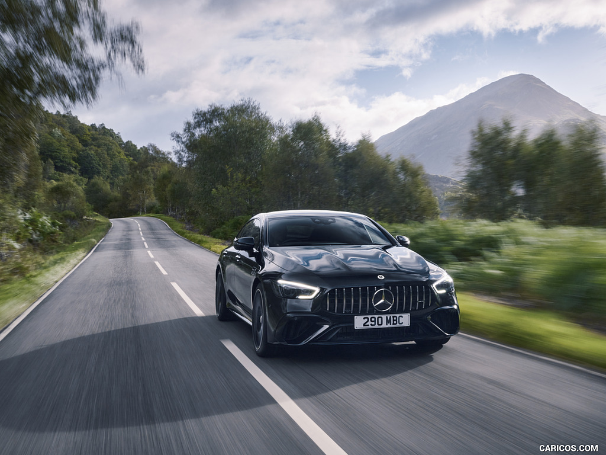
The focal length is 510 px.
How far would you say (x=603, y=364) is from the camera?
16.2 ft

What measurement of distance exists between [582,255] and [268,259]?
201 inches

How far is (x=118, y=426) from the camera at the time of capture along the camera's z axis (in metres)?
3.58

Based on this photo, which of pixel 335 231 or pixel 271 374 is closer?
pixel 271 374

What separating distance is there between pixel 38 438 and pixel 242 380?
5.64 feet

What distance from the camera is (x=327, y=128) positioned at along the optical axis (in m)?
40.6

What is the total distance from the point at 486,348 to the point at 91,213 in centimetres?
8065

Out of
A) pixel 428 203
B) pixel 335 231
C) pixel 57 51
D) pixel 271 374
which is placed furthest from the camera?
pixel 428 203

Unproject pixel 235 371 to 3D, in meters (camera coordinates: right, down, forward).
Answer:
(-0.65, 1.39, 4.91)

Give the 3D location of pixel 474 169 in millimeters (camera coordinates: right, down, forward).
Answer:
(10678, -3596, 31625)

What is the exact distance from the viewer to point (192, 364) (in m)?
5.25

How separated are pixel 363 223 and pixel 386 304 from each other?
83.7 inches

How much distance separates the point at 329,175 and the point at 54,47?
103ft

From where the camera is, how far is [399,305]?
16.1ft

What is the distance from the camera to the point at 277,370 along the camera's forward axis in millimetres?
4895

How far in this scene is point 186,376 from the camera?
4.82 m

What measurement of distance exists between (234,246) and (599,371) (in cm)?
445

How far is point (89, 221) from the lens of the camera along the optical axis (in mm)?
65562

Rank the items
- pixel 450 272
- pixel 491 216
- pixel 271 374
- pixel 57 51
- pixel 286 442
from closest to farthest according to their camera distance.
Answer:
pixel 286 442 < pixel 271 374 < pixel 57 51 < pixel 450 272 < pixel 491 216

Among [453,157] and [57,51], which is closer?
[57,51]

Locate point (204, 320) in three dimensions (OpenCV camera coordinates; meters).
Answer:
(-1.52, 1.44, 7.83)

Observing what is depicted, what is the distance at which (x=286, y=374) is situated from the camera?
4773mm

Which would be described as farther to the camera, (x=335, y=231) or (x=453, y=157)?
(x=453, y=157)
